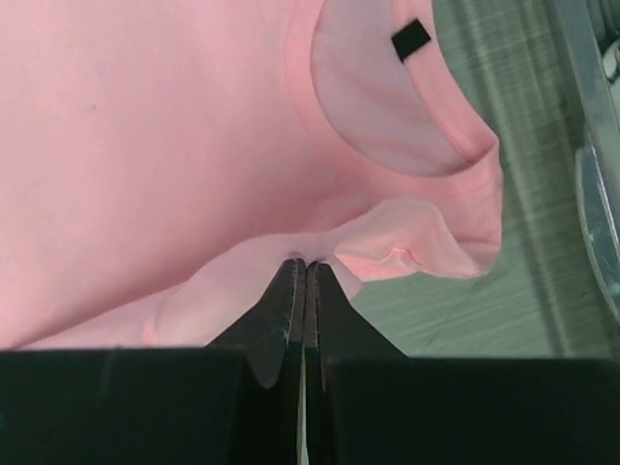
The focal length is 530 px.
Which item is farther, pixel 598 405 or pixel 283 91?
pixel 283 91

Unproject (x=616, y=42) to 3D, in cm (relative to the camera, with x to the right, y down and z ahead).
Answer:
(16.5, -10.2, 27.9)

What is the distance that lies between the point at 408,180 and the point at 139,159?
17.1 centimetres

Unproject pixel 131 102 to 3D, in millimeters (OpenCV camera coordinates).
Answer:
(-112, -82, 332)

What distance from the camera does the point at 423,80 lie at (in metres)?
0.32

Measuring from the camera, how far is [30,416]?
1.29 inches

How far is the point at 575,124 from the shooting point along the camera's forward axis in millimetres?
315

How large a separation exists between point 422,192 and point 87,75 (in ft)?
0.73

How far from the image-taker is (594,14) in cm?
30.1

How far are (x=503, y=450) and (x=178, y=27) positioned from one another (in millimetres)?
333

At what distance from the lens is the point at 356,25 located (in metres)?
0.31

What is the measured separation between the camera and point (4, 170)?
0.35 metres

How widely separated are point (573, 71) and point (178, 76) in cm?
22.2

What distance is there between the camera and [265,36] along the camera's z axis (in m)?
0.32

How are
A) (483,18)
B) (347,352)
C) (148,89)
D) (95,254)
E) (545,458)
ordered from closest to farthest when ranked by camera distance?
(545,458)
(347,352)
(483,18)
(148,89)
(95,254)

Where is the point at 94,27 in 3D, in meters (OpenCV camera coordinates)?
(-0.133, -0.127, 0.324)

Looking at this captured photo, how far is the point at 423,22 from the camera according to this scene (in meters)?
0.31

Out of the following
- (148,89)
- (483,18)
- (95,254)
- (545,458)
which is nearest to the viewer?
(545,458)

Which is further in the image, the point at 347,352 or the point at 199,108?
the point at 199,108

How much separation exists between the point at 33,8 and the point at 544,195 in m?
0.34

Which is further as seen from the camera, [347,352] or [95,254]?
[95,254]

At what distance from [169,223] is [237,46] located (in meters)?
0.12

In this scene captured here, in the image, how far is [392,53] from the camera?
0.31m
